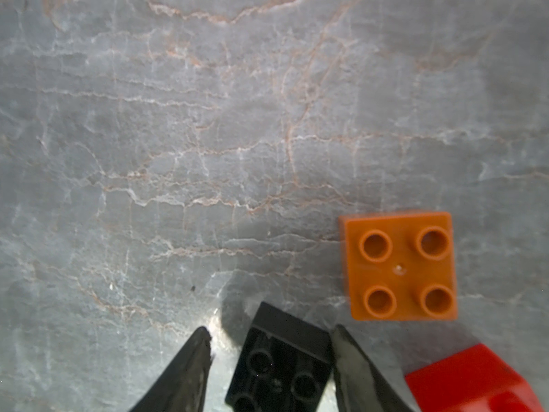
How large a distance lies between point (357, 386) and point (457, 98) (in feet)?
0.329

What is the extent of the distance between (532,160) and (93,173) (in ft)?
0.612

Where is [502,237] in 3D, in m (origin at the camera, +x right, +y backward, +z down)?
(0.084, -0.087, 0.011)

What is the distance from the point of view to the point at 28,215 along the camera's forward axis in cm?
12.2

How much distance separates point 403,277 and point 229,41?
0.364 feet

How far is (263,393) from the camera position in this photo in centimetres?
8.2

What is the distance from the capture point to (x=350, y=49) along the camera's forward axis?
9.3 cm

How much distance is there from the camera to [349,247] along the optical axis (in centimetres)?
7.8

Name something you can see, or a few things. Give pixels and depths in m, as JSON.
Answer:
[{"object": "red brick", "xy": [471, 378], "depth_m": 0.080}, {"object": "black lego brick", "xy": [283, 359], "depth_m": 0.083}, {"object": "orange square brick", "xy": [401, 265], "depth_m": 0.075}]

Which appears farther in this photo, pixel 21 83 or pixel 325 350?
pixel 21 83

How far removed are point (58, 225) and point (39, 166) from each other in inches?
1.23

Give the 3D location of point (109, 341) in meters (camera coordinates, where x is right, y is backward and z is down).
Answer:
(-0.084, -0.116, 0.064)

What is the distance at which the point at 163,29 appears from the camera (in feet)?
0.347

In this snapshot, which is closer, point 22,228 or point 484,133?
point 484,133

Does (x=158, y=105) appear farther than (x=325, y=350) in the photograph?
Yes

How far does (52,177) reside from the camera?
0.388ft

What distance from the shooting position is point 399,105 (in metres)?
0.091

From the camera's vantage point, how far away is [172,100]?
4.18 inches
